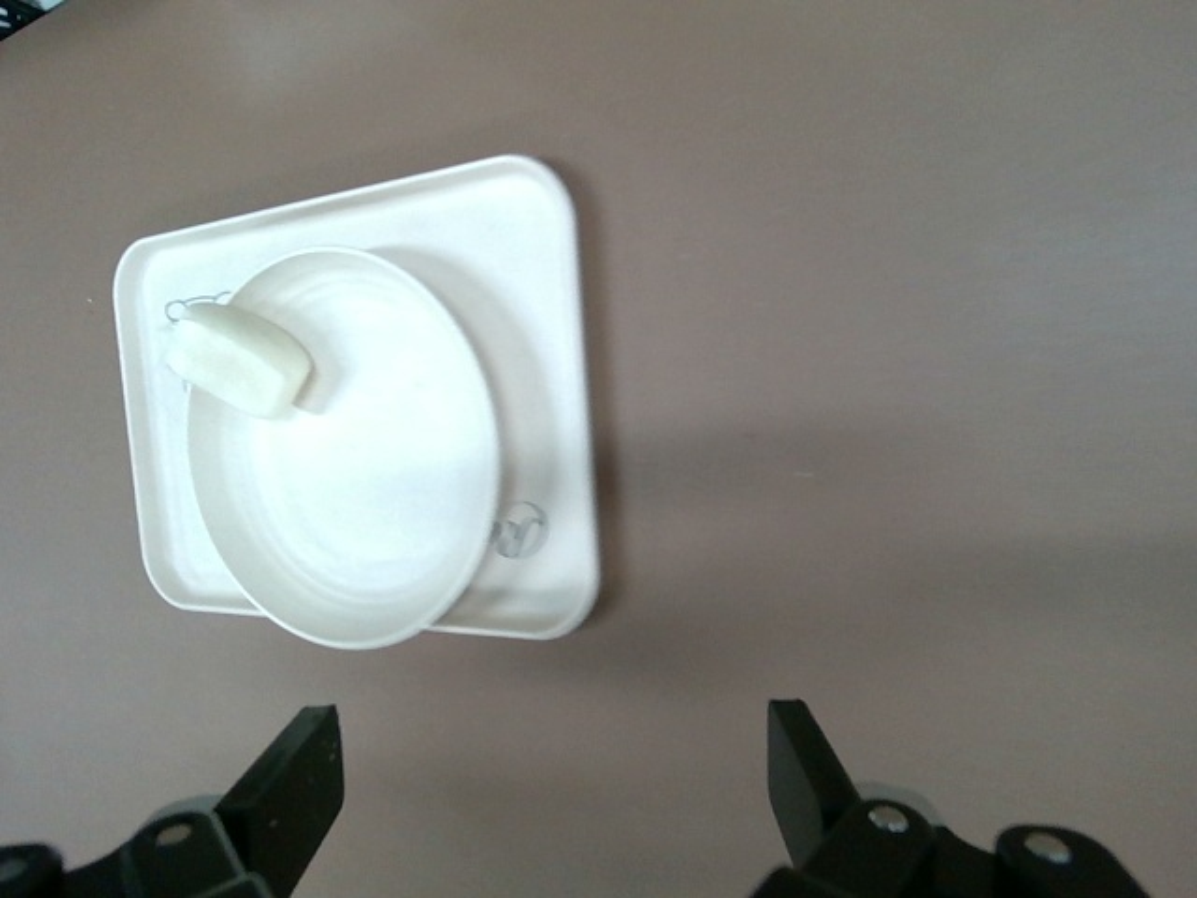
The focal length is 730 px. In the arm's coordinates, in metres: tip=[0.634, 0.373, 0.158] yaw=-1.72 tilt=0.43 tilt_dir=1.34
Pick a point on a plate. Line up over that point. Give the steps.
Plate: pixel (346, 509)
Spot straight below the gripper: (731, 561)
Error right in the image ≈ -0.202 m
Error up in the image ≈ 0.014 m
Image right, in the arm's axes = (cos(yaw), sin(yaw)) = (cos(-1.72), sin(-1.72)) = (-0.149, -0.989)
Image up, in the arm's axes = (-sin(yaw), cos(yaw)) = (0.989, -0.149)
Move = error right × image right + error up × image up = -0.202 × (-0.149, -0.989) + 0.014 × (0.989, -0.149) = (0.044, 0.198) m
Goal = tip + move = (0.634, 0.373) + (0.044, 0.198) = (0.678, 0.571) m
Length of the move = √(0.044² + 0.198²) = 0.203 m
Lined up before moving (within 0.02 m)? 0.203 ≥ 0.02, so no
